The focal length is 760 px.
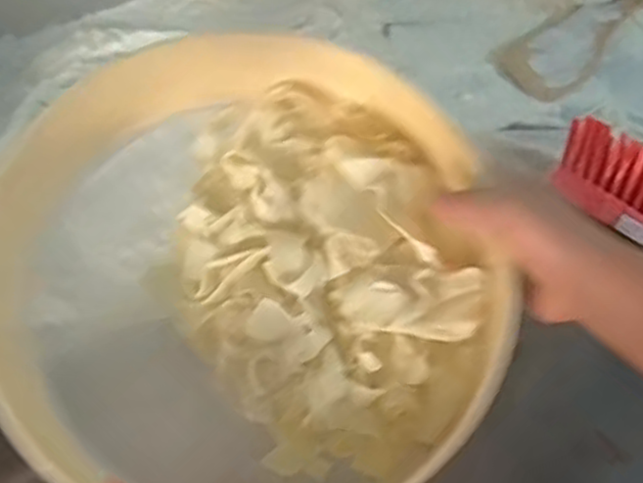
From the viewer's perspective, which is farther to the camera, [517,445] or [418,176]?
[517,445]

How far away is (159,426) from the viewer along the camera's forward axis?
47.3 centimetres

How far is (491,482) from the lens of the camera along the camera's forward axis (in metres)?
0.589

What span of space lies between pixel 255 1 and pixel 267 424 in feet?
1.629

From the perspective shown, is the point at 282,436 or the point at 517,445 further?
the point at 517,445

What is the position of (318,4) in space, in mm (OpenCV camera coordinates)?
(0, -234, 789)

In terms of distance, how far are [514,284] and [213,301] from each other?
181 millimetres

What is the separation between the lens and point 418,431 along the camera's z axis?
0.449 metres

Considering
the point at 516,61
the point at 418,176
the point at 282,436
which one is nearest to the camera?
the point at 282,436

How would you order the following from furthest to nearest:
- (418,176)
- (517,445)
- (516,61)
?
(516,61) → (517,445) → (418,176)

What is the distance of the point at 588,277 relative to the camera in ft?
1.337

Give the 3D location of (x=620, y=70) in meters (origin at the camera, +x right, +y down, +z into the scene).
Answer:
(0.292, -0.165, 0.740)

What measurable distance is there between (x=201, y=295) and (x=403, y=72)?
0.370m

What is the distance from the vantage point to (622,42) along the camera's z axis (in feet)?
2.448

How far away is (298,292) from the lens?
458 millimetres

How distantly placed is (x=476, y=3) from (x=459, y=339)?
1.457 ft

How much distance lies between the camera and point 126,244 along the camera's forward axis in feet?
2.236

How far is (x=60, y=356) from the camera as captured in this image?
482 millimetres

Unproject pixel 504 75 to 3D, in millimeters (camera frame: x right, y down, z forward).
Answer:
(177, -157, 737)

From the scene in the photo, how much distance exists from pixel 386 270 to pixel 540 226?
3.74 inches

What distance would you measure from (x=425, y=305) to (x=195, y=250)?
0.147 metres

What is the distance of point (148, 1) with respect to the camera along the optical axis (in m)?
0.808
